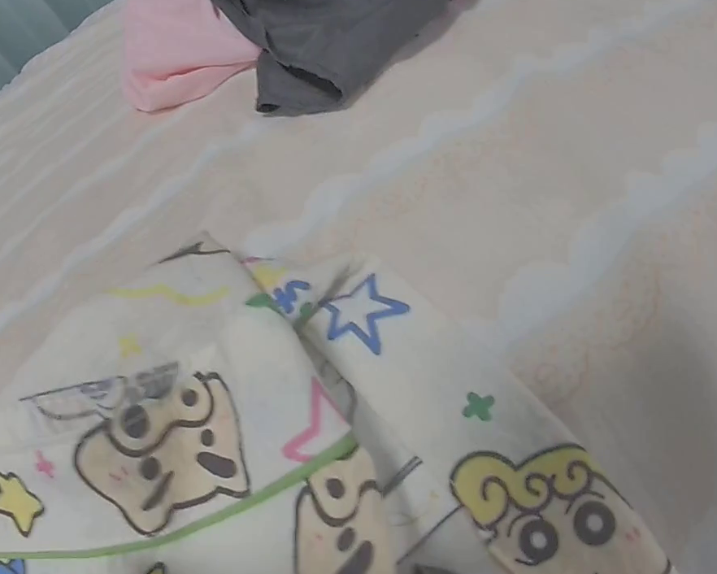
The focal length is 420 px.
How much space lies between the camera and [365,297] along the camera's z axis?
0.436 ft

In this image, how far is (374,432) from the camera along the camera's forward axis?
10.7 cm

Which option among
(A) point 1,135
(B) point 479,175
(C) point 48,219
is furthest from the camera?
(A) point 1,135

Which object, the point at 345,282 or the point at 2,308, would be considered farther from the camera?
the point at 2,308

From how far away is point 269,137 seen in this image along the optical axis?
19.9cm

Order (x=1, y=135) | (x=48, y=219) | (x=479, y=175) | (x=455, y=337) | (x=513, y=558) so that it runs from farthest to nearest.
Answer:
(x=1, y=135)
(x=48, y=219)
(x=479, y=175)
(x=455, y=337)
(x=513, y=558)

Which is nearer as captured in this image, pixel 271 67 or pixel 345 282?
pixel 345 282

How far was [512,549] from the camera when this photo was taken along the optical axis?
84mm

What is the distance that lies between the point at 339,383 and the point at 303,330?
0.022 metres

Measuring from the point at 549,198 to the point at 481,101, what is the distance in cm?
6.2

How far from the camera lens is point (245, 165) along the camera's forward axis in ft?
0.627

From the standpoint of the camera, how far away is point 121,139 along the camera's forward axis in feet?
0.849

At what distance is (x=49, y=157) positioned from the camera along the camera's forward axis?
0.295m

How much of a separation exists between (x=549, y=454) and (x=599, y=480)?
13 millimetres

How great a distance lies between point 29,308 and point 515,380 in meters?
0.218

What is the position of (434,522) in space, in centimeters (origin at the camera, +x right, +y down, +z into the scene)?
(2.0, 5.3, 9.1)

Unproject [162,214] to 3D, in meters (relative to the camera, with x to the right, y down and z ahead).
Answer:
(-0.090, -0.037, 0.186)

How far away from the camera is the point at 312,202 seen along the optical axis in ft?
0.538

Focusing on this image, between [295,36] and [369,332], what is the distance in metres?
0.168

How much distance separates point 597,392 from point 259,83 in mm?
200

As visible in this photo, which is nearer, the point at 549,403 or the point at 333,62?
the point at 549,403

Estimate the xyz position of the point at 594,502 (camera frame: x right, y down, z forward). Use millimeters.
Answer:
(56, 44, 86)

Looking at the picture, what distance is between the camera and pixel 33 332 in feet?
0.528
